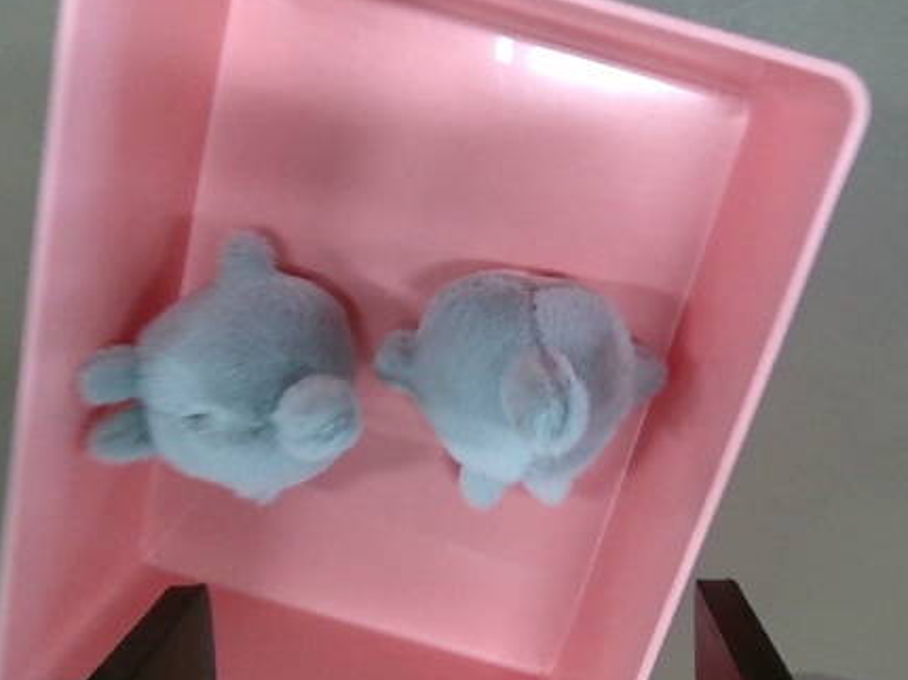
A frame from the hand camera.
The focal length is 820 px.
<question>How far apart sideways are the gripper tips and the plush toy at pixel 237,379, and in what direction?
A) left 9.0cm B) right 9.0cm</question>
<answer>A</answer>
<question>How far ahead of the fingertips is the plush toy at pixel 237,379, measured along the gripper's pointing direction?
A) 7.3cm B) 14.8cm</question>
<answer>B</answer>
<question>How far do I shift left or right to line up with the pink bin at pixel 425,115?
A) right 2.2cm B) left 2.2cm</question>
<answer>B</answer>
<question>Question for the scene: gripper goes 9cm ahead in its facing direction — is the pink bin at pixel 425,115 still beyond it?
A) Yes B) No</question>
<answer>A</answer>
